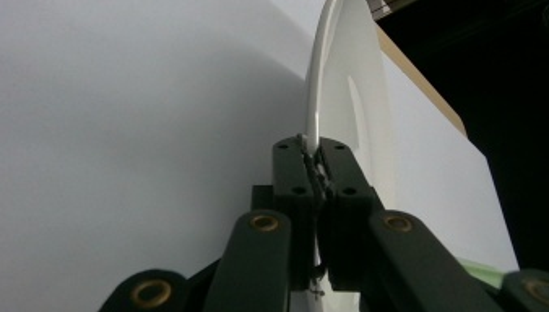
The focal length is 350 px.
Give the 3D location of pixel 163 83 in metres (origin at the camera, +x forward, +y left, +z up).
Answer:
(0.158, 0.050, 0.033)

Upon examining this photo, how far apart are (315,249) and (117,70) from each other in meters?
0.108

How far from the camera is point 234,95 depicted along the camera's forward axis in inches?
7.68

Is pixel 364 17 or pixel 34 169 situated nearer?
pixel 34 169

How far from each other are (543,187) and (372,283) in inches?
51.08

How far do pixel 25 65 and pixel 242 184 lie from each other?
0.336 ft

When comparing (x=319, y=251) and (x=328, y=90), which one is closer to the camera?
(x=319, y=251)

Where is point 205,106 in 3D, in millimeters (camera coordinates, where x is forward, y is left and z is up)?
(176, 34, 25)

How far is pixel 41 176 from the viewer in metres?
0.111

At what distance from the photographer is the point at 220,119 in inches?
7.12

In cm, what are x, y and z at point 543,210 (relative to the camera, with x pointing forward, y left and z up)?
(108.4, -83.8, -16.9)

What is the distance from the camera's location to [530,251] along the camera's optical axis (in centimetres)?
111.6

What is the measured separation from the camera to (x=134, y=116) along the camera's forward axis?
14.2 centimetres

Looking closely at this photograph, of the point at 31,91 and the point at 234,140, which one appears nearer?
the point at 31,91

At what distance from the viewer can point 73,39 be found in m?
0.131

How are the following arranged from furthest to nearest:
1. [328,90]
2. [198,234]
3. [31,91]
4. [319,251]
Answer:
[328,90]
[198,234]
[31,91]
[319,251]

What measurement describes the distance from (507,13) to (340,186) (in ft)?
4.218

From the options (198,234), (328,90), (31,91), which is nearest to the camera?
(31,91)

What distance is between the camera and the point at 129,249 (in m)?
0.126

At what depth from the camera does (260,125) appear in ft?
0.673

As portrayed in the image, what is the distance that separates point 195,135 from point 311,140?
6.5 cm

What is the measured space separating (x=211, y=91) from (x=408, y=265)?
145 mm

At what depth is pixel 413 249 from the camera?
63 mm
